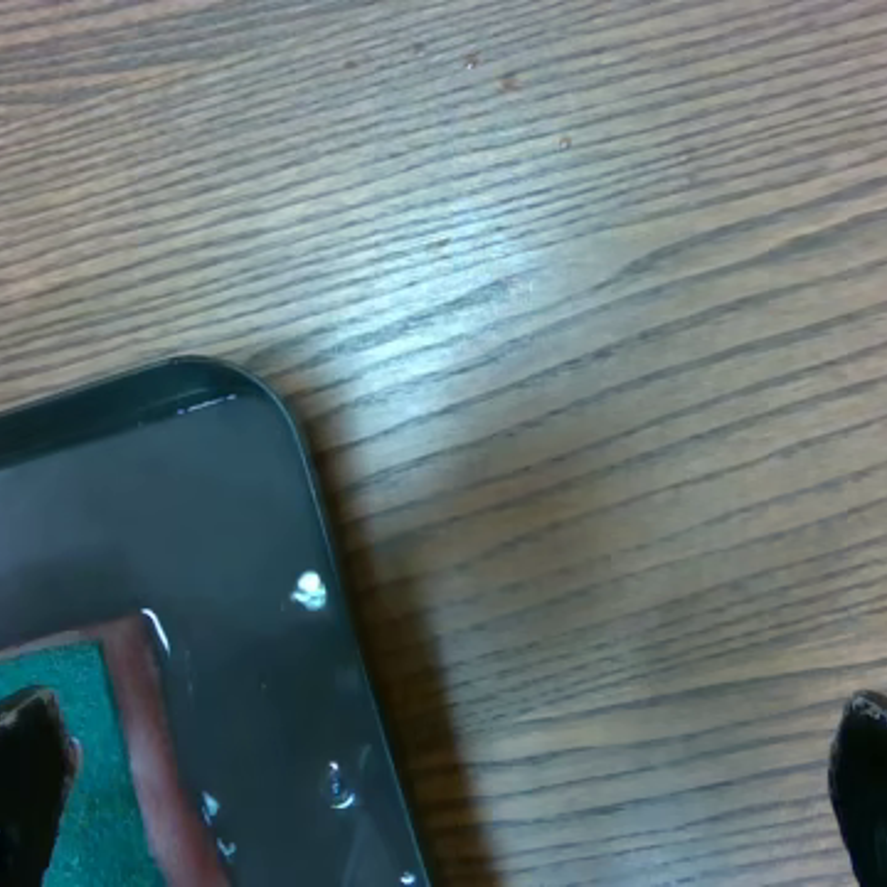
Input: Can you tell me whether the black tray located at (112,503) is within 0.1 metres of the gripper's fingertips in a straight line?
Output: No.
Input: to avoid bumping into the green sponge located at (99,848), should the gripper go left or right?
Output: Right.
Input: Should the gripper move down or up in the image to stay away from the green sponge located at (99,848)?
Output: Up.
